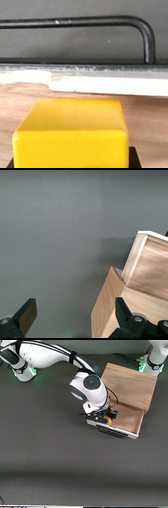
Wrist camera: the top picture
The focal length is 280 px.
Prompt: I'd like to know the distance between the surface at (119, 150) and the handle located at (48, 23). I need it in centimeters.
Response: 11.8

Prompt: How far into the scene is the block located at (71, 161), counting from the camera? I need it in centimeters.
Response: 12.1

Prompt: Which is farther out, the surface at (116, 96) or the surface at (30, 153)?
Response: surface at (116, 96)

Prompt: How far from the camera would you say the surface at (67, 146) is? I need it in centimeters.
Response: 11.9

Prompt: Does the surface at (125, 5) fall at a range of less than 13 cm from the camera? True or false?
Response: False.

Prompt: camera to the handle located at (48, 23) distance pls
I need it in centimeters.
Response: 20.3

